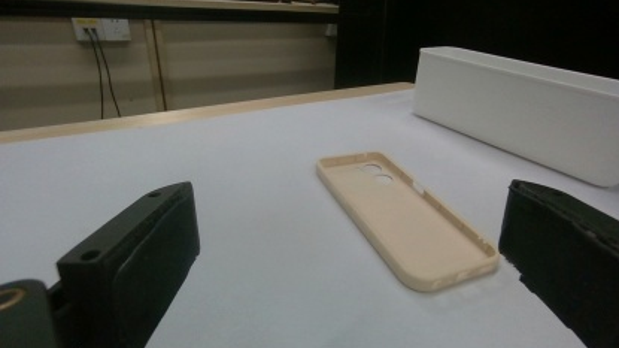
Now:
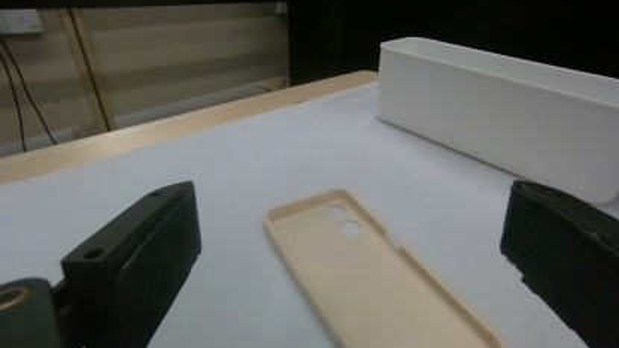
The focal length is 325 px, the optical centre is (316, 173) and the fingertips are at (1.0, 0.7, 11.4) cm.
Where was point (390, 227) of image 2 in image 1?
[416, 178]
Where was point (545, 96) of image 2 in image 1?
[555, 89]
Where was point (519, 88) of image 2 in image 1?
[534, 83]
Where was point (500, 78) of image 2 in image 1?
[518, 74]
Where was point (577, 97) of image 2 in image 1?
[583, 90]
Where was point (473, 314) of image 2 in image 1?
[477, 233]
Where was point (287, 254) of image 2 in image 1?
[334, 185]
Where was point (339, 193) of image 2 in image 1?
[376, 155]
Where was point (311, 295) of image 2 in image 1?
[357, 216]
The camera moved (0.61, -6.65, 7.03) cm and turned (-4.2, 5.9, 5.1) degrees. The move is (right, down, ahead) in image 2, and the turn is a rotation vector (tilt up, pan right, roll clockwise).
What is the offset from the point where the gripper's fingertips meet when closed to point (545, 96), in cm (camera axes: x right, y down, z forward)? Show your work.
Match in image 1: (555, 89)
Lens distortion: small
With the camera's turn undone = (555, 89) rotated by (4.2, -5.9, -5.1) degrees = (503, 51)
Shift in y = 51 - 96 = -45 px
Pixels from centre = 51 - 173 = -122 px
Depth = (focal length * move down - pixels from centre * move ahead) / shift = (325 * (-6.65) - (-122) * 7.03) / (-45) = (-2161.25 - (-857.66)) / (-45) = -1303.59 / (-45) = 29.0 cm
Right of the camera: about 20.7 cm
Down from the camera: about -6.9 cm
From the fingertips = (right, down, depth) - fingertips = (20.7, -6.9, 29.0) - (1.0, 0.7, 11.4) = (19.7, -7.6, 17.6) cm
Would the fingertips close on that exact spot? no
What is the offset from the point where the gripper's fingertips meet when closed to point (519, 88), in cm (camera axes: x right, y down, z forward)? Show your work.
Match in image 1: (534, 83)
Lens distortion: small
With the camera's turn undone = (534, 83) rotated by (4.2, -5.9, -5.1) degrees = (484, 46)
Shift in y = 46 - 88 = -42 px
Pixels from centre = 46 - 173 = -127 px
Depth = (focal length * move down - pixels from centre * move ahead) / shift = (325 * (-6.65) - (-127) * 7.03) / (-42) = (-2161.25 - (-892.81)) / (-42) = -1268.44 / (-42) = 30.2 cm
Right of the camera: about 19.1 cm
Down from the camera: about -8.0 cm
From the fingertips = (right, down, depth) - fingertips = (19.1, -8.0, 30.2) - (1.0, 0.7, 11.4) = (18.1, -8.7, 18.8) cm
Would the fingertips close on that exact spot? no
